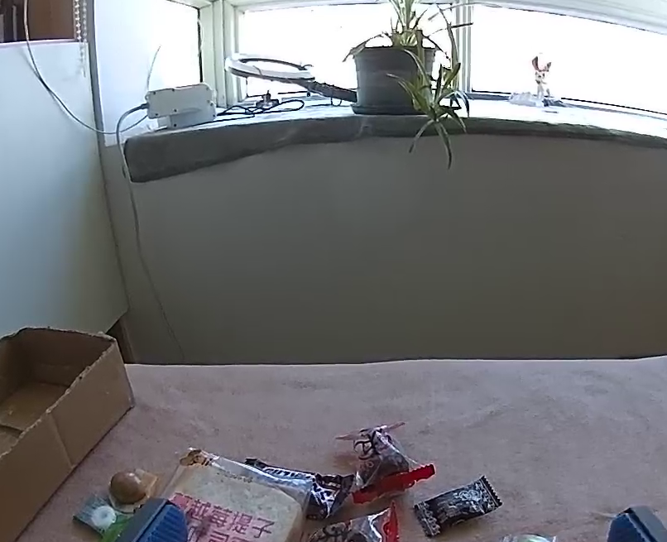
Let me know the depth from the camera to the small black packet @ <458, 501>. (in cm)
28.9 centimetres
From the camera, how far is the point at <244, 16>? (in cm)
143.5 centimetres
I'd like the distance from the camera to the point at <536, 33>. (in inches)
53.9 inches
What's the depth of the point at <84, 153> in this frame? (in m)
0.802 metres
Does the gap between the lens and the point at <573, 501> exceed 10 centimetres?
yes
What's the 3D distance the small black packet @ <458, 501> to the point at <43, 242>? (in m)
0.694 metres
